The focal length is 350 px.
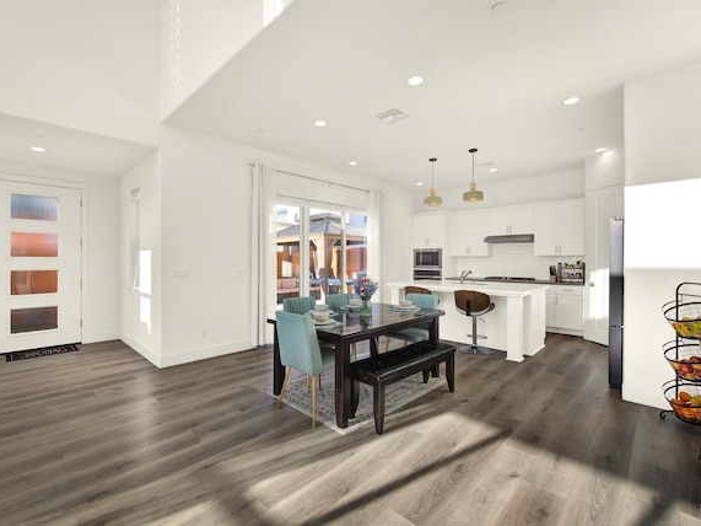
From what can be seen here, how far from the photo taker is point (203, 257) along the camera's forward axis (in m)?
4.74

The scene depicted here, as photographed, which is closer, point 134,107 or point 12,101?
point 12,101

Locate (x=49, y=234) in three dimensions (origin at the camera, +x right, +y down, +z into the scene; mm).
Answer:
(-4577, -438, 5339)

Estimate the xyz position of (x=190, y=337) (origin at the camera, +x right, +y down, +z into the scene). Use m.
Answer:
(-2.09, 0.98, 4.61)

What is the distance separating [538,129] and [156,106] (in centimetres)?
479

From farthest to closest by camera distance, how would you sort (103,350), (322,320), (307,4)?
1. (103,350)
2. (322,320)
3. (307,4)

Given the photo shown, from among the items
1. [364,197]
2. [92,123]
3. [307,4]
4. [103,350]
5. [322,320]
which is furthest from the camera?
[364,197]

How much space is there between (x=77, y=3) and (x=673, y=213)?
646 centimetres

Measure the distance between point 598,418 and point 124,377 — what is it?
4.77 m

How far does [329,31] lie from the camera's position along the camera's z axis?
2.56 meters

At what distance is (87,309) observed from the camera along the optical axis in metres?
5.63

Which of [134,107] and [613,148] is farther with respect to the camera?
[613,148]

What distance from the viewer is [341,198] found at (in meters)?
6.62

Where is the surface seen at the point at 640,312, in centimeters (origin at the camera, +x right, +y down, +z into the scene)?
(263, 45, 320)

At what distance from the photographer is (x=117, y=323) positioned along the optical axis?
5.90m

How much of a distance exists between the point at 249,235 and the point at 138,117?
6.48 feet

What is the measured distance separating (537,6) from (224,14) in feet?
8.18

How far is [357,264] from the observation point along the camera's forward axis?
714 centimetres

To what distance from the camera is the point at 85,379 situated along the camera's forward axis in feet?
12.9

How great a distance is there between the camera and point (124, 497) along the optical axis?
6.57ft

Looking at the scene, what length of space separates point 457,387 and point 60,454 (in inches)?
132

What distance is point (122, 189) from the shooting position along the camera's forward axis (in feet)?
19.2

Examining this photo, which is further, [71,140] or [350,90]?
[71,140]
